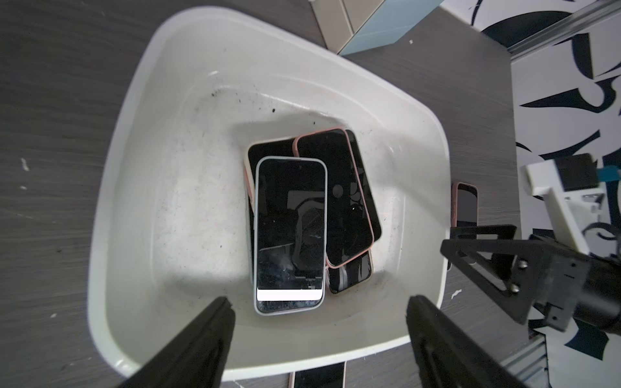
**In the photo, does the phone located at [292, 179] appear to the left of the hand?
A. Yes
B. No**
A. Yes

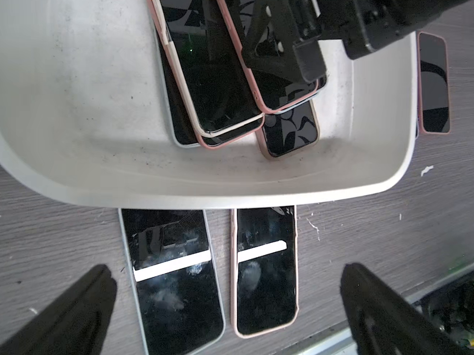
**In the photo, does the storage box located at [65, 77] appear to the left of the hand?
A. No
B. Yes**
B. Yes

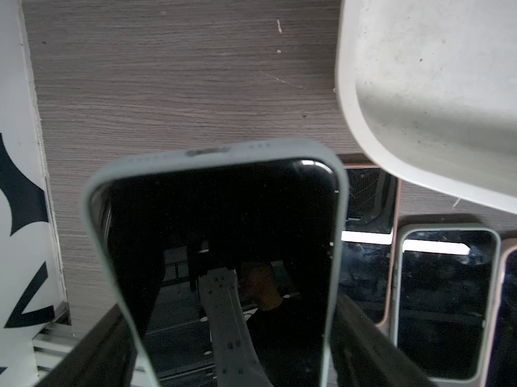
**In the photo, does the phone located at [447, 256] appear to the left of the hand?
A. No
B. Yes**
A. No

